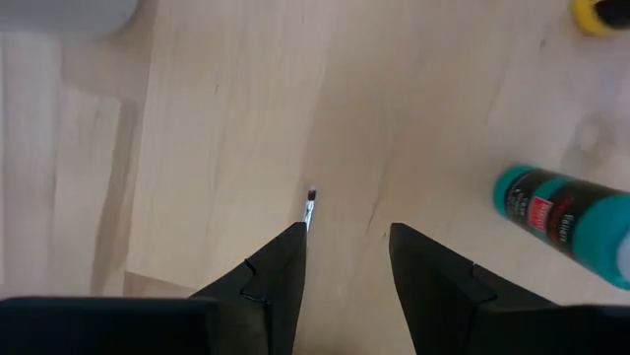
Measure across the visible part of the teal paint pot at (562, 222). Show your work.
Physical span ≈ 3.2 cm
Edges: (555, 248), (595, 183)
Span in pixels = √((595 - 555)² + (248 - 183)²) = 76 px
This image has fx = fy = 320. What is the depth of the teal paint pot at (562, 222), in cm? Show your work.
Depth = focal length · physical span / span in pixels = 320 · 3.2 / 76 = 13.5 cm
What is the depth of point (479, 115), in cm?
17.5
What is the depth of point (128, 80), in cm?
17.5
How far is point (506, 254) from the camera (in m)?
0.19
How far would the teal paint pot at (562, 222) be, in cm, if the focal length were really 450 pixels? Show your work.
Depth = focal length · physical span / span in pixels = 450 · 3.2 / 76 = 18.9 cm
